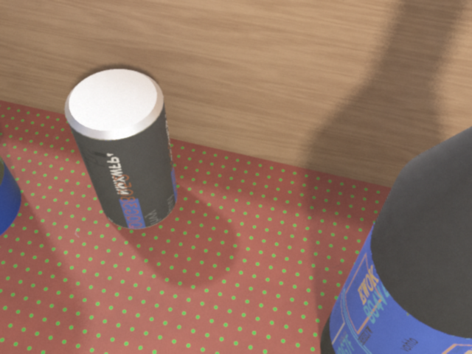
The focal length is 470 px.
(1) Next: the surface at 83,58 or the surface at 139,80, which is closer to the camera? Answer in JSON.
Solution: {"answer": "surface at 139,80"}
(2) The can at 125,145 and the surface at 119,215: which one is nearer to the camera? Answer in JSON.
Solution: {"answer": "can at 125,145"}
(3) Which of the surface at 127,144 or the surface at 453,214 is the shorter distance from the camera? Answer in JSON.
Solution: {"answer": "surface at 453,214"}
(4) How far from the camera would you say the surface at 145,209 is, in inches? Answer in JSON.
Solution: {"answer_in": 15}
